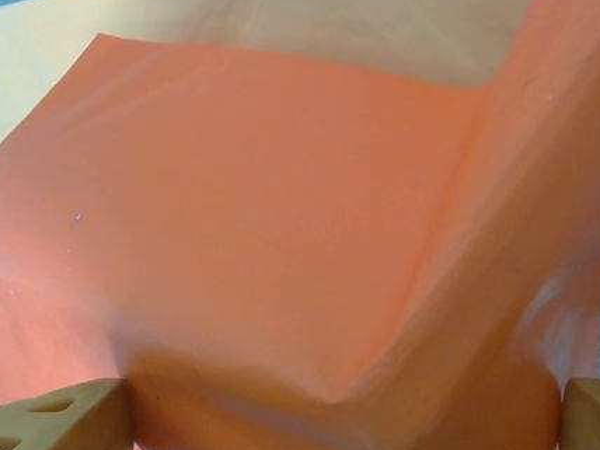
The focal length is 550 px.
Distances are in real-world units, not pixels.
Based on this photo, what's the distance between the spot at pixel (60, 313) and the spot at pixel (147, 246)? Reply in plain English.
Answer:
Around 2.4 cm.
Determine whether the spot at pixel (363, 58) or the spot at pixel (302, 128) is closer to the camera. Reply in plain English.
Answer:
Closer: the spot at pixel (302, 128)
Depth reading at the spot at pixel (147, 246)? Reply in plain English.
Answer:
That's 9.9 cm.
Depth of the spot at pixel (60, 313) from the viewer? Reply in plain English.
Answer:
Approximately 10.8 cm.
